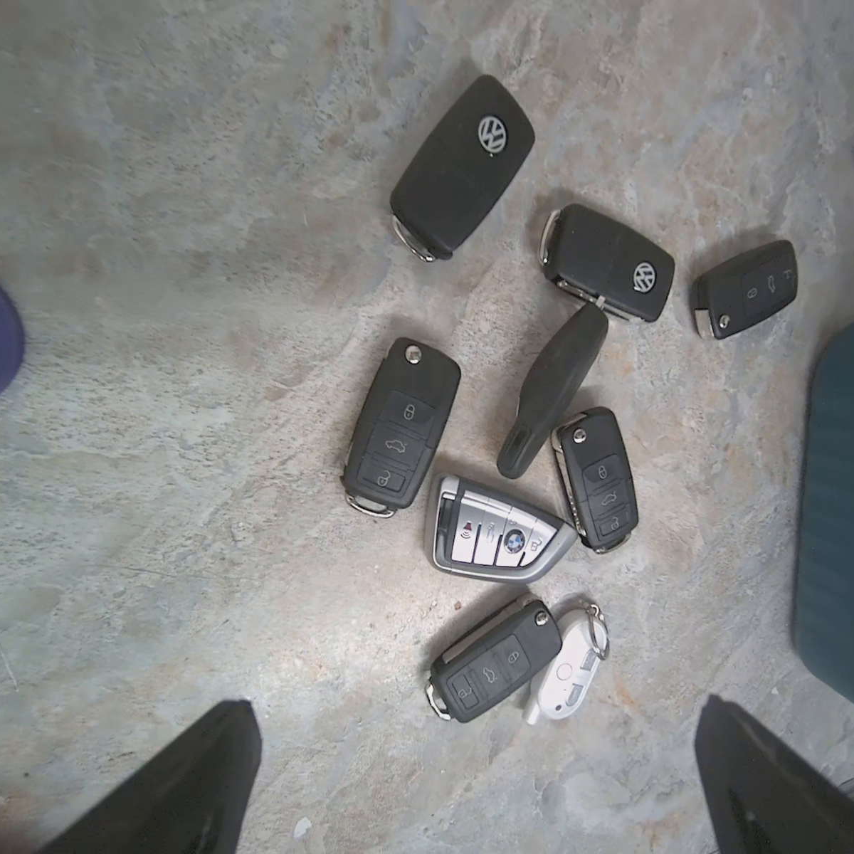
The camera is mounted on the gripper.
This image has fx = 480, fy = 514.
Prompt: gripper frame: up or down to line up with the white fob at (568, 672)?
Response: Go down.

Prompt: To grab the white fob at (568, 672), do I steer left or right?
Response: Going by the photo, right.

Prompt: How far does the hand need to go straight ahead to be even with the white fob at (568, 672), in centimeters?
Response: 10.5 cm or so.

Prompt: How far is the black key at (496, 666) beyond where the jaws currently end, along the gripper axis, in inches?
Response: Looks like 3.6 in.

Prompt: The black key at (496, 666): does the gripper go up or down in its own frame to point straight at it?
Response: Move down.

